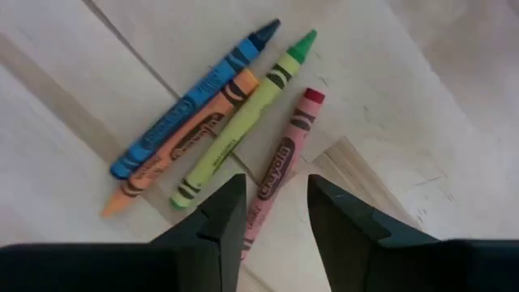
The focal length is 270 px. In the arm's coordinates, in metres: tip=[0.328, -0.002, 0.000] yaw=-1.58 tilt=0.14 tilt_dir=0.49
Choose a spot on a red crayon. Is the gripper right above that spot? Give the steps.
Red crayon: at (280, 166)
Where the gripper would land: (283, 181)
Gap right in the image ≈ -0.002 m
Gap up in the image ≈ 0.007 m
Image right, in the arm's axes = (cos(yaw), sin(yaw)) = (cos(-1.58), sin(-1.58)) = (-0.009, -1.000)
Image up, in the arm's axes = (-sin(yaw), cos(yaw)) = (1.000, -0.009)
Move = gap right * image right + gap up * image up = -0.002 * (-0.009, -1.000) + 0.007 * (1.000, -0.009) = (0.007, 0.002) m
New position = tip + move = (0.328, -0.002) + (0.007, 0.002) = (0.335, 0.000) m
Distance to move = sqrt(0.007^2 + 0.002^2) = 0.007 m
Lined up (within 0.02 m)? 0.007 < 0.02, so yes
